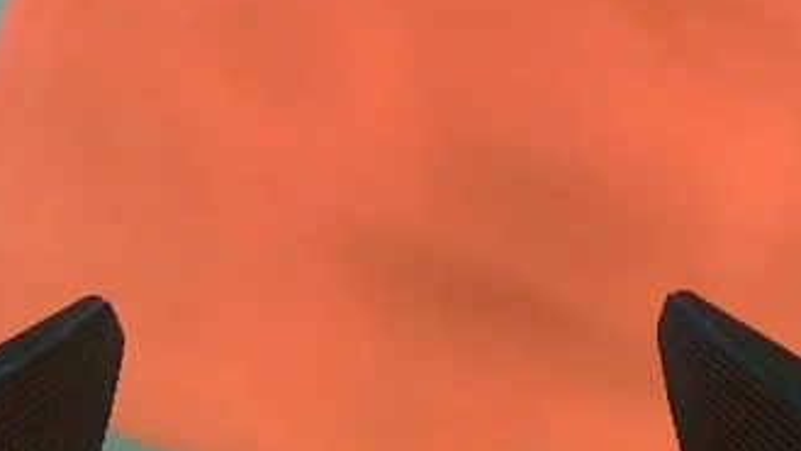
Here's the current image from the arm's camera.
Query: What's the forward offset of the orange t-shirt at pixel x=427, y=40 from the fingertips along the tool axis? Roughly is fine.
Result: ~10 cm
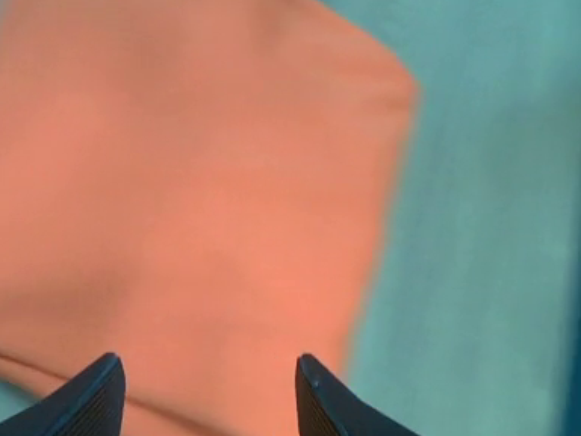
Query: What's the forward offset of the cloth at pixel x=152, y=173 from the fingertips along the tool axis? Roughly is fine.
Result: ~14 cm
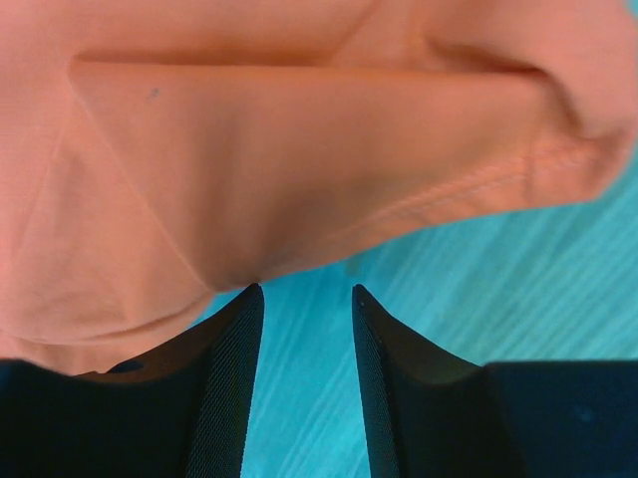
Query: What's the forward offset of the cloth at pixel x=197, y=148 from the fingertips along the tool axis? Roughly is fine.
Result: ~2 cm
